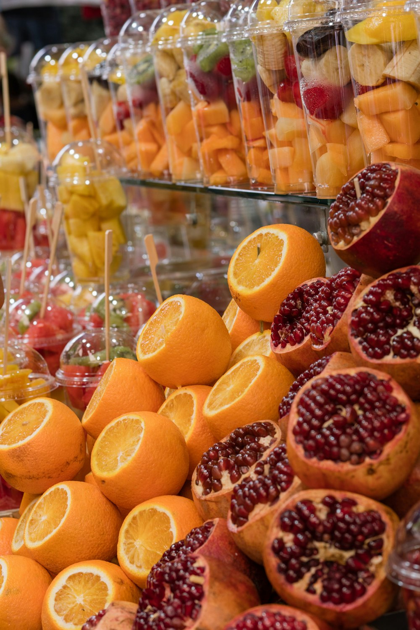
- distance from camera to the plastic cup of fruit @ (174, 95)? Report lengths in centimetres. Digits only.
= 112.7
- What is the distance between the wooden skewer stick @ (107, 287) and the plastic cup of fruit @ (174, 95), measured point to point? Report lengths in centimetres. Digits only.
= 26.8
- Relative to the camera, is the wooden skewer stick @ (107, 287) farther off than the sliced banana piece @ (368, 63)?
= yep
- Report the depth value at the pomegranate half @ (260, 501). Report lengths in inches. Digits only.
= 27.0
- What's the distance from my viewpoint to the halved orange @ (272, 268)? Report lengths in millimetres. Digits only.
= 848
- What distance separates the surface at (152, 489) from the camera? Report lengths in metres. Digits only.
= 0.795
